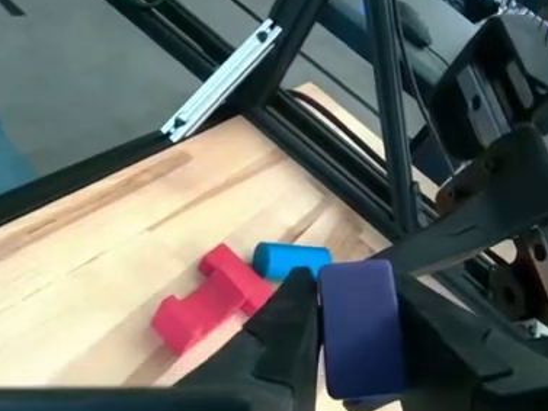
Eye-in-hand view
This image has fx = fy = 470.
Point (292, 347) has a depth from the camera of 6.9 centimeters.
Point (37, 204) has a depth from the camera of 33.9 centimeters.
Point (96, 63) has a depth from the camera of 183.7 centimeters.
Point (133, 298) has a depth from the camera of 32.3 centimeters.
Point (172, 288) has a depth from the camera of 34.2 centimeters.
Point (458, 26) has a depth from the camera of 97.0 centimeters.
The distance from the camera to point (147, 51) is 205.9 centimeters.
